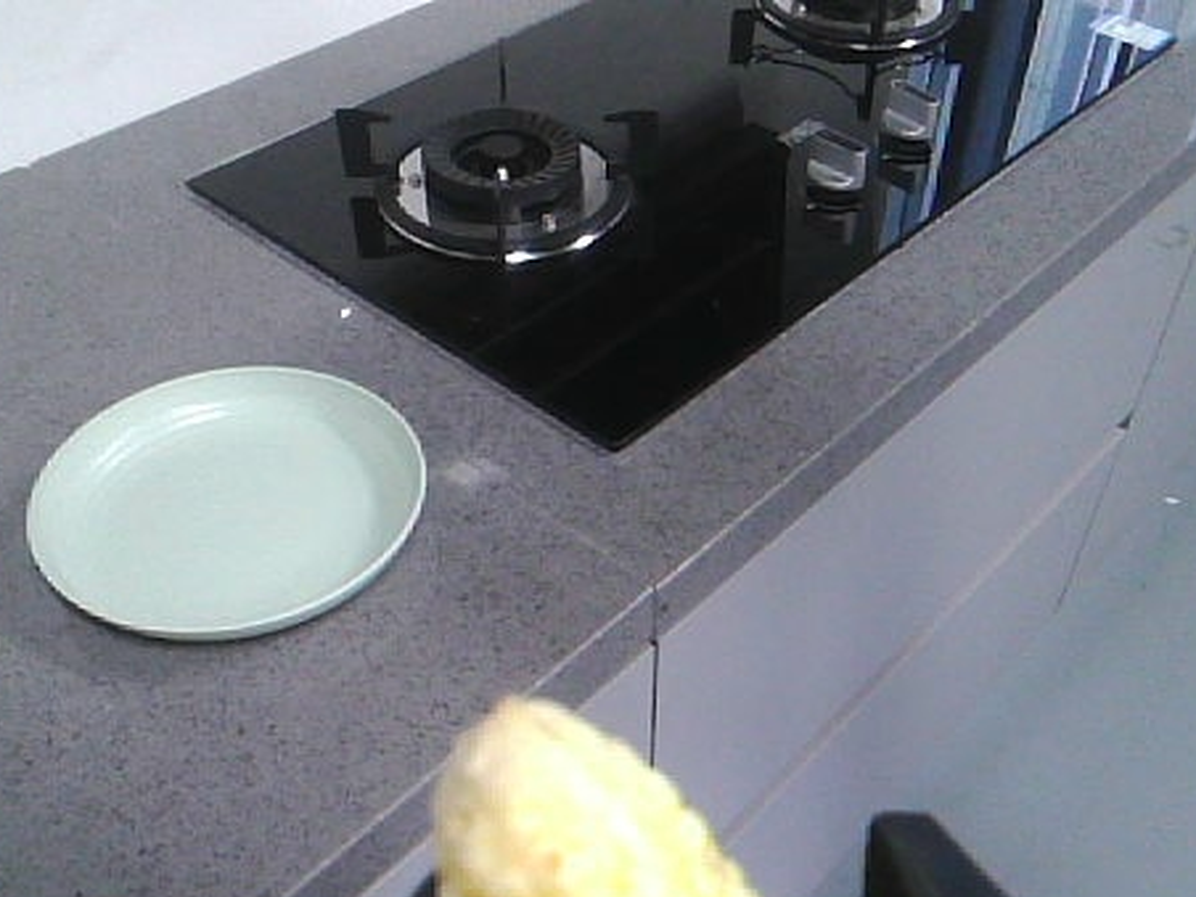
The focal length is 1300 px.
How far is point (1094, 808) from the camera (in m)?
1.608
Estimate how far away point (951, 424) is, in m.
0.931
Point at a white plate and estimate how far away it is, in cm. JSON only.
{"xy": [226, 504], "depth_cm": 70.5}
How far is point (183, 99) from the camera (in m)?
1.005
